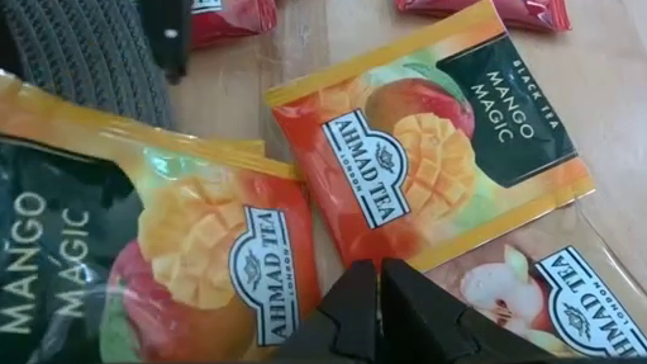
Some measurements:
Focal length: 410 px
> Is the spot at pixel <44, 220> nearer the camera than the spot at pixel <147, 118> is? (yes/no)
Yes
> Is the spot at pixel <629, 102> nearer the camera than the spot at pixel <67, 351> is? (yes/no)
No
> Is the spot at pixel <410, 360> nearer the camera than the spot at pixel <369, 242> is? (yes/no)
Yes
